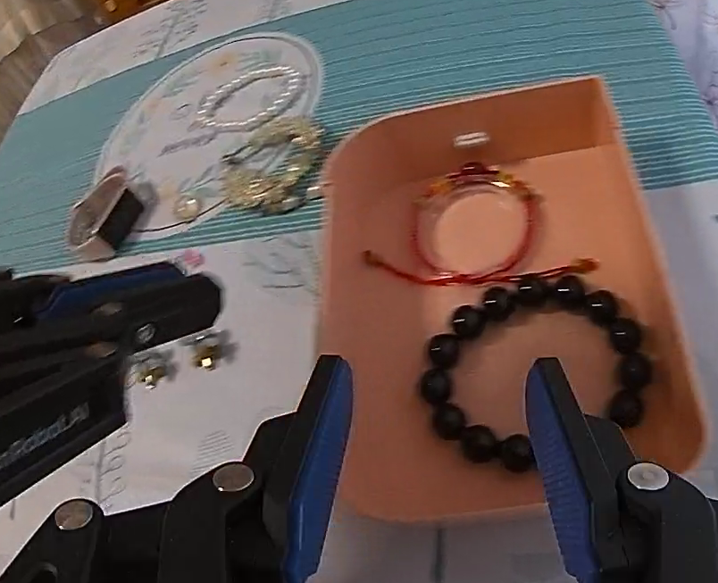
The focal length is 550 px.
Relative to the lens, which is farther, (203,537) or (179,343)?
(179,343)

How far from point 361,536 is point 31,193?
1.408 feet

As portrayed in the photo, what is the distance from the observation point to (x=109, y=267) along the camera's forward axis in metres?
0.346

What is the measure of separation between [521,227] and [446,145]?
5.5 cm

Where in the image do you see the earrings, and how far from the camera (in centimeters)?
(208,351), 28.0 centimeters

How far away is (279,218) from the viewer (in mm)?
310

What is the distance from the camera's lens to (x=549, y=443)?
0.319ft

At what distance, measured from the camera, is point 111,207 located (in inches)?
13.37

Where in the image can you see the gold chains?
(271,163)

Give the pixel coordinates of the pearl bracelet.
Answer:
(253, 100)

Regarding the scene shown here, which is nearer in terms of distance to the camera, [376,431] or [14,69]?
[376,431]

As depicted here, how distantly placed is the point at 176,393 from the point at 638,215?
0.780 feet

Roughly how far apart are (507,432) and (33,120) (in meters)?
0.597

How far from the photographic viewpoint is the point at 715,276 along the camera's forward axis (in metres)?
0.205

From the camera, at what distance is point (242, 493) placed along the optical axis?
0.079 meters

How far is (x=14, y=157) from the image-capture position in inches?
19.72

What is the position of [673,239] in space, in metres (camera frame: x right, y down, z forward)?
(0.144, -0.022, 0.220)

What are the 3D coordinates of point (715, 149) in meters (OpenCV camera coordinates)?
(0.183, -0.071, 0.232)

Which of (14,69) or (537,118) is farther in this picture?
(14,69)

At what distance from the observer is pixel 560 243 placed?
0.239 metres

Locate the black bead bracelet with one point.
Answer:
(516, 453)
